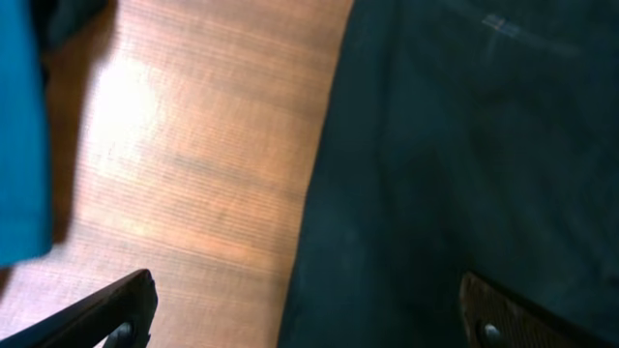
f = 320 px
**Question:** Say the move that gets the fingers lined up with the deep-blue garment at (24, 146). In centimetres, please. Reply in plain English.
**Answer:** That's 13.9 cm left and 1.8 cm up.

**Question:** which way to nudge the arm for the dark fabric at (465, 178), left or right
Reply in plain English.
**Answer:** That's right.

**Question:** if the hand moves 9 cm straight ahead, does it still fall short of the dark fabric at (465, 178)
(Y/N)
**Answer:** Y.

